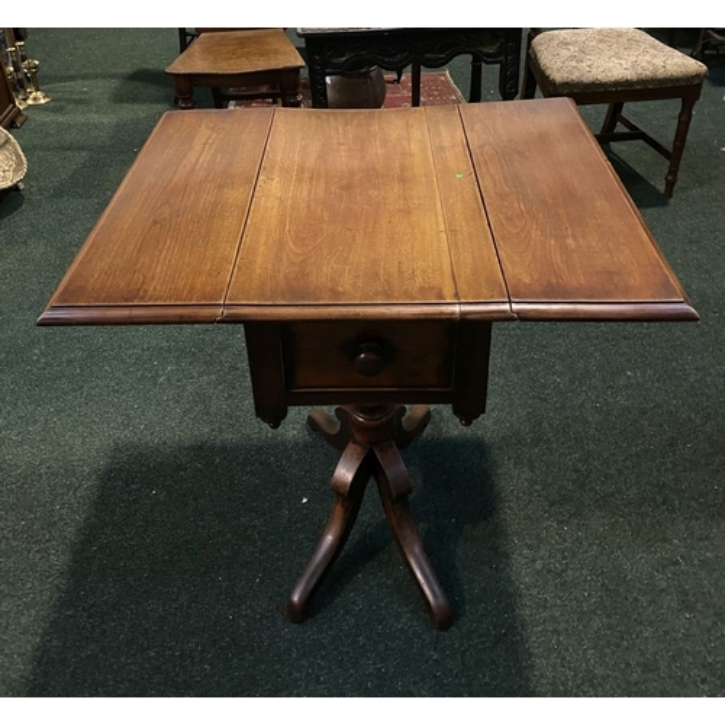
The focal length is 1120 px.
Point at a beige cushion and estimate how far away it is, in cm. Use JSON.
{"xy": [611, 61], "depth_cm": 306.1}
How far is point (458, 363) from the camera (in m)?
1.901
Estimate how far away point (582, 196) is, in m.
1.966
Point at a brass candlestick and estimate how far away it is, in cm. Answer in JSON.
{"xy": [34, 84], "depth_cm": 405.9}
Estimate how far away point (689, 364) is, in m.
2.641
